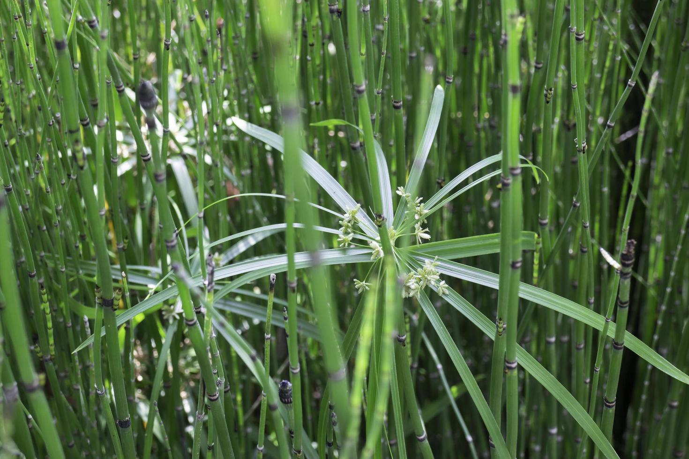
**Measure longest side of the pale green flower cluster located at 417,215. Give it in cm. Number only.**
3.8

**Estimate the actual length of the long narrow green leaf located at 250,275. Give it in cm. Number only.**
20.1

**what depth is the pale green flower cluster located at 417,215 at
Give it in cm. Number only.**
54.2

